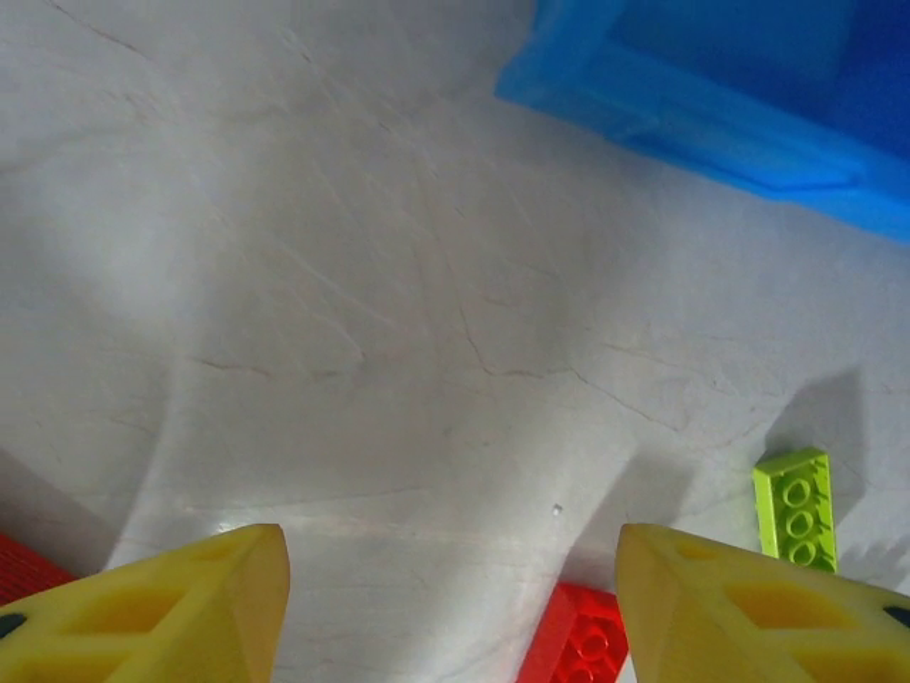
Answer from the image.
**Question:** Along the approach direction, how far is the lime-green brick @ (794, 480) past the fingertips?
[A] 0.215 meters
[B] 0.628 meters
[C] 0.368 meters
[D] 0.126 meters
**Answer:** D

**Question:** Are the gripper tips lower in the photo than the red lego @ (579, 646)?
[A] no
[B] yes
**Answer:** A

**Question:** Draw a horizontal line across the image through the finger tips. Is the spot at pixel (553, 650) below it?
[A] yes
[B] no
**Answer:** A

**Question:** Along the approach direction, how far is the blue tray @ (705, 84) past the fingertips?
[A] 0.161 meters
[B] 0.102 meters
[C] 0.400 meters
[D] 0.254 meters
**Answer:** B

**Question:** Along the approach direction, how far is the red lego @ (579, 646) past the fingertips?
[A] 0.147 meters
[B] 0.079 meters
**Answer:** B

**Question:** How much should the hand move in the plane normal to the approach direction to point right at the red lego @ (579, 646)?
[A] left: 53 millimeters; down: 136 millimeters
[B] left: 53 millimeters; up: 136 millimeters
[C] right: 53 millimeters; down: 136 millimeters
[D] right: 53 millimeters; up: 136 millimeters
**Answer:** C

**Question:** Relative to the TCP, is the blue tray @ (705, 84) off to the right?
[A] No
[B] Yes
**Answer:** B

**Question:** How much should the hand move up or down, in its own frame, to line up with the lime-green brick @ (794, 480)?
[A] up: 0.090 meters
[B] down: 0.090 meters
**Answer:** B

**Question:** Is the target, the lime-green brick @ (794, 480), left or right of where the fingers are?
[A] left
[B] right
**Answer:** B

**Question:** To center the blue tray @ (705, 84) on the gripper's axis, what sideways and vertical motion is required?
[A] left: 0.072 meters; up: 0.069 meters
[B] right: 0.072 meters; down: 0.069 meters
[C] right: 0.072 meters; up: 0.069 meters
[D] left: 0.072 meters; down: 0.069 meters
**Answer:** C

